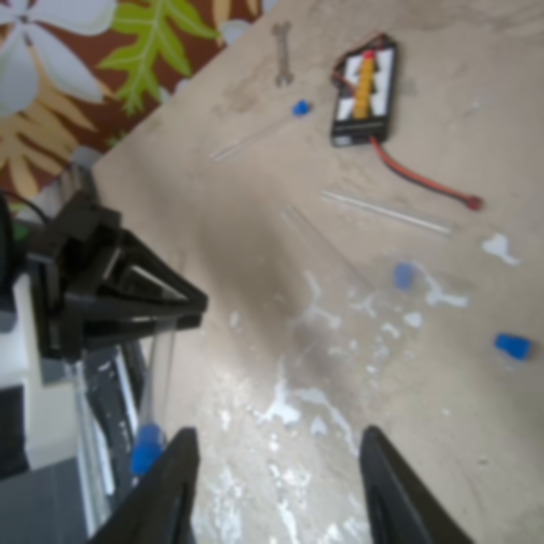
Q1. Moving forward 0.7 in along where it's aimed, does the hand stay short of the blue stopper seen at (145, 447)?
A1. yep

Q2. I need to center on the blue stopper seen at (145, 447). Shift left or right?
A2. left

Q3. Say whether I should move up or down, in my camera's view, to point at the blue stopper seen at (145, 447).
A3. down

